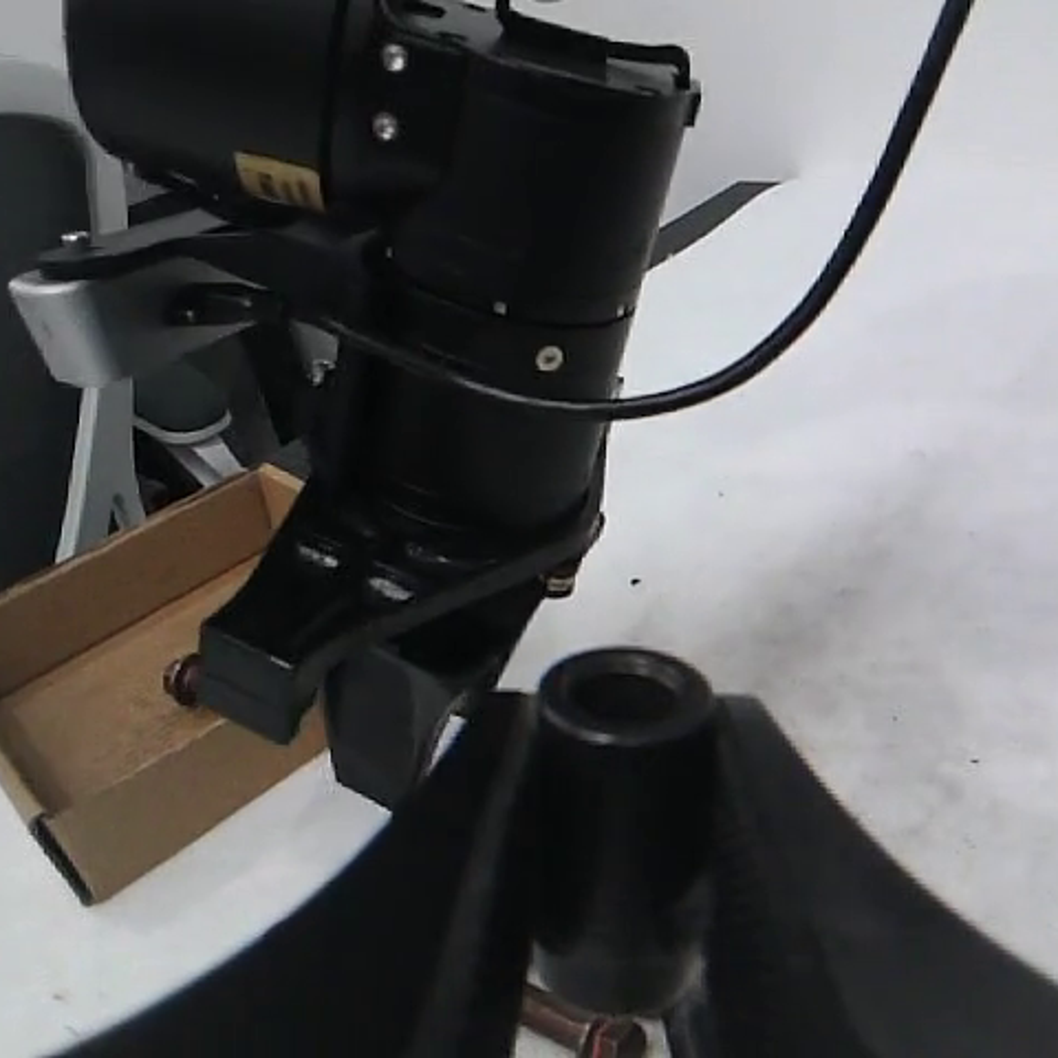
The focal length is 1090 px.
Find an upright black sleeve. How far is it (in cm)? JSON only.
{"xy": [627, 825], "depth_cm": 10.3}
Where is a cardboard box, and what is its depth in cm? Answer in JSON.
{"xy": [98, 682], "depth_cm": 45.8}
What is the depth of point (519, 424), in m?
0.233
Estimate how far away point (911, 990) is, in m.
0.065
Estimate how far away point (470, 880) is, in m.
0.078
